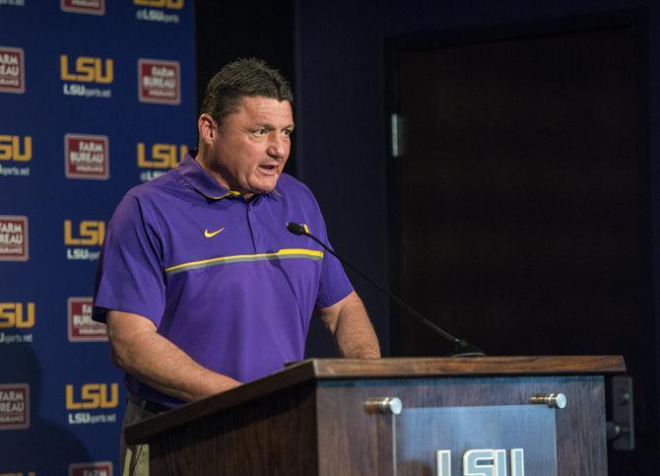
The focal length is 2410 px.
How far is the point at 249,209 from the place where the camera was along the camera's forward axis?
18.0 feet

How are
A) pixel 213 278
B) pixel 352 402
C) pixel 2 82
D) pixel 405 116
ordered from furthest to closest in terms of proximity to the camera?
1. pixel 405 116
2. pixel 2 82
3. pixel 213 278
4. pixel 352 402

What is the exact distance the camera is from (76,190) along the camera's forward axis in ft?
29.3

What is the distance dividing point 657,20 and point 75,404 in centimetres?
262

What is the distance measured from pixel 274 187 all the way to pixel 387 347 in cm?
462

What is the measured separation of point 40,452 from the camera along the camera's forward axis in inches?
337

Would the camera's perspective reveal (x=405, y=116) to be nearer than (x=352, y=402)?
No

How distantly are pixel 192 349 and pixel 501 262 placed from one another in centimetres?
474

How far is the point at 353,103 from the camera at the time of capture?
408 inches

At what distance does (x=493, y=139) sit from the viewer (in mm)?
9859

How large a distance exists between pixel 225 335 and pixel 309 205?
0.76m

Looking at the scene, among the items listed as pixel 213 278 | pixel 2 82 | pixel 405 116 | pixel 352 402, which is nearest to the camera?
pixel 352 402

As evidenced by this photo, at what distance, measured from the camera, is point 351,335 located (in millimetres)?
5680

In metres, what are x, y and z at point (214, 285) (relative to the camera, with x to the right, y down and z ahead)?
(-0.25, 0.10, 5.16)

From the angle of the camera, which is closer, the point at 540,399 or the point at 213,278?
the point at 540,399

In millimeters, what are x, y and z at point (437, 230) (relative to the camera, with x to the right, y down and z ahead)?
(451, -33, 10102)

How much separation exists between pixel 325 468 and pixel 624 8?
19.2ft

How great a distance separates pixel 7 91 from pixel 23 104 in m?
0.10

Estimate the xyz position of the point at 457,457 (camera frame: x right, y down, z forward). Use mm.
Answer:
(209, 359, 3949)

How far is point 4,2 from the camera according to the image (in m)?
8.73

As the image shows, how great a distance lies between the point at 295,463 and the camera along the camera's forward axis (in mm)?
3754

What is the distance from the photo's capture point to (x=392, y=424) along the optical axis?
12.6 feet

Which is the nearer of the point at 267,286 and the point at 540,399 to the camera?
the point at 540,399
